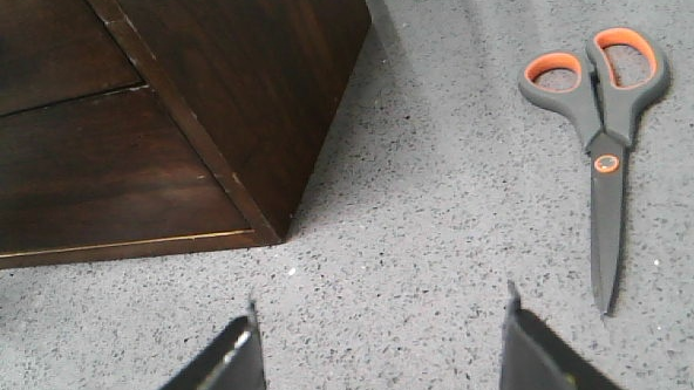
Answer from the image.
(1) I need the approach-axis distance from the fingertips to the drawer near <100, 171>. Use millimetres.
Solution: 200
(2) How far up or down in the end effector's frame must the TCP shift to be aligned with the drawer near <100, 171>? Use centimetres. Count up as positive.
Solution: -2.5
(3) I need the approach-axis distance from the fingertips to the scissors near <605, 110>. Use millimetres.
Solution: 201
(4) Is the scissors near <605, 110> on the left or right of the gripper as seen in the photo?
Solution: right
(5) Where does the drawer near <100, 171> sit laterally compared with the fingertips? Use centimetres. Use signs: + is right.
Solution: -14.8
